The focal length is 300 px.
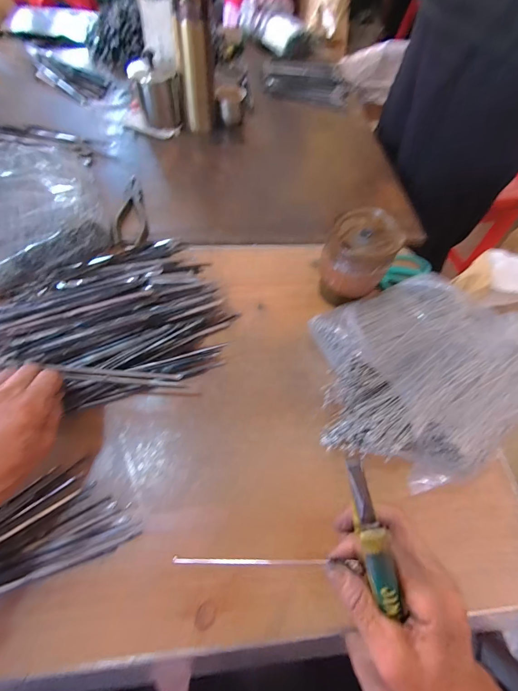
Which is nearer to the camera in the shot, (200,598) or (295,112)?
(200,598)

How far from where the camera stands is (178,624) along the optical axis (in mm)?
268

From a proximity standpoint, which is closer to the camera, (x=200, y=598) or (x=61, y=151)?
(x=200, y=598)

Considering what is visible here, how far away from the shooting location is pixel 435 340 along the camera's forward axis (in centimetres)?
34.8

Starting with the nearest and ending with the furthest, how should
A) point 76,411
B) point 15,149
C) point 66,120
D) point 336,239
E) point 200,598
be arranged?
point 200,598, point 76,411, point 336,239, point 15,149, point 66,120

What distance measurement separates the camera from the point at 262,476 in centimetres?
33.0

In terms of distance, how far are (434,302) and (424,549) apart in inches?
10.53

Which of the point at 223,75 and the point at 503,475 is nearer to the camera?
the point at 503,475

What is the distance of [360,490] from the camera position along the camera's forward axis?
18.4 cm

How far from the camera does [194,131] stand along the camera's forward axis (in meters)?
0.633

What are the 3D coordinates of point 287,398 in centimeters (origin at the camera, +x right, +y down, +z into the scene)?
(3.5, 6.4, 36.9)

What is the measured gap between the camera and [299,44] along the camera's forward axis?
2.660 ft

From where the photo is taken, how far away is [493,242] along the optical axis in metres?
1.018

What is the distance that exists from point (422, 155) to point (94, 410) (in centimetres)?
70.9

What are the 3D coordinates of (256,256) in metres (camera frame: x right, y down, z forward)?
(-0.005, -0.137, 0.468)

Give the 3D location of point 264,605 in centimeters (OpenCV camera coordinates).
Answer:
(0.5, 23.8, 27.9)

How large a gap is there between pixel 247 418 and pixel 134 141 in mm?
594

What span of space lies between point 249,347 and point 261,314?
5.3 cm

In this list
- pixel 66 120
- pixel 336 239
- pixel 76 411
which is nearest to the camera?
pixel 76 411

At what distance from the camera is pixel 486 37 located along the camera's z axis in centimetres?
45.2

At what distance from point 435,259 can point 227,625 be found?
78.5 cm

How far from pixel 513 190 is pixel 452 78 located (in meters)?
0.599

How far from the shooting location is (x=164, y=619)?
0.269m
